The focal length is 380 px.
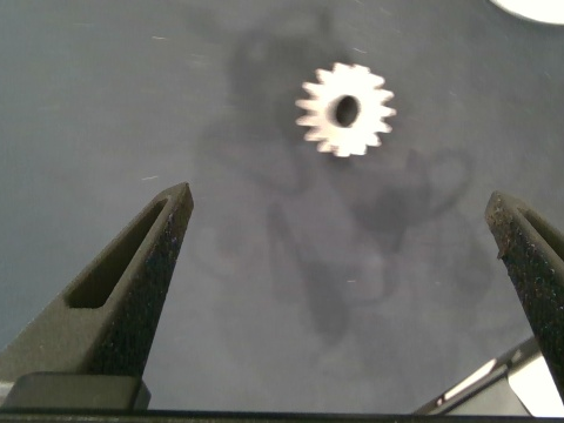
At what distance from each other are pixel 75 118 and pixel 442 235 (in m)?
0.215

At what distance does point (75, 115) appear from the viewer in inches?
7.81

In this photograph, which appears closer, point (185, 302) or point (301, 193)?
point (301, 193)

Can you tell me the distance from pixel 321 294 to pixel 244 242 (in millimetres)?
60

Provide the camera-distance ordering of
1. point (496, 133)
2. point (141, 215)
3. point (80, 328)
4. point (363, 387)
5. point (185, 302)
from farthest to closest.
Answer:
point (363, 387) > point (185, 302) > point (496, 133) > point (141, 215) > point (80, 328)

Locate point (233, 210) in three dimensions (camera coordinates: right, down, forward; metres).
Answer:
(-0.027, 0.000, 0.220)

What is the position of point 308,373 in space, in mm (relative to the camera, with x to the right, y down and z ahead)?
(19, 113, 266)

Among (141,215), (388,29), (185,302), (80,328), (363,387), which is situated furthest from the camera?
(363,387)

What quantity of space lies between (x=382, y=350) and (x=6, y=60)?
27.2cm

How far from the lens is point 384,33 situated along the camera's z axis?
188 millimetres

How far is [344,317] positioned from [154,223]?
17.6 cm

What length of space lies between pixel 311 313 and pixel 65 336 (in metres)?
0.190

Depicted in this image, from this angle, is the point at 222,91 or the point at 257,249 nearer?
the point at 222,91

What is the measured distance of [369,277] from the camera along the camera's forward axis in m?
0.239

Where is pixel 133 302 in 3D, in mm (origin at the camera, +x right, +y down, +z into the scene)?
(-32, 20, 86)

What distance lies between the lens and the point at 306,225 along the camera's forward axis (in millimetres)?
225

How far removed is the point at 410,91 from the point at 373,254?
0.321 feet

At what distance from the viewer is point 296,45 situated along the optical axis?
0.619ft

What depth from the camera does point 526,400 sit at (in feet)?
1.071

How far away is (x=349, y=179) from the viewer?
215 millimetres

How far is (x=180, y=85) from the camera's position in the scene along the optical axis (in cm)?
19.4

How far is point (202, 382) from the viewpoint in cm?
26.5

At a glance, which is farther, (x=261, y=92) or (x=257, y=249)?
(x=257, y=249)
